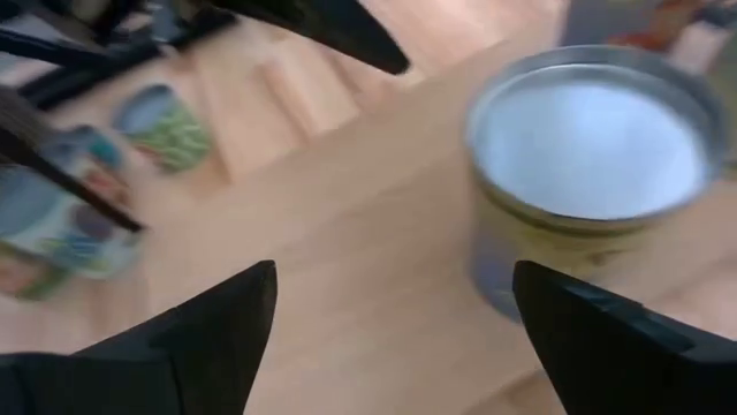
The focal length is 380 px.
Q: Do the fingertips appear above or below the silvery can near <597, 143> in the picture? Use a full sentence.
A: The fingertips appear below the silvery can near <597, 143> in the picture.
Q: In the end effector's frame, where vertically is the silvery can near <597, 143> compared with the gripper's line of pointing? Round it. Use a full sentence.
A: From the hand camera's perspective, the silvery can near <597, 143> is offset from the gripper centerline by 4 centimeters up.
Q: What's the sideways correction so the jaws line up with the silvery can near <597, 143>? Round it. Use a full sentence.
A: To line the gripper up with the silvery can near <597, 143>, it needs to move 6 centimeters to the right.
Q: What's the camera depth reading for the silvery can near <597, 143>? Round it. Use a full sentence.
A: From where the picture was taken, the silvery can near <597, 143> is about 11 centimeters away.
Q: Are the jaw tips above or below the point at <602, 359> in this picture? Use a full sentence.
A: In the picture, the jaw tips are above the point at <602, 359>.
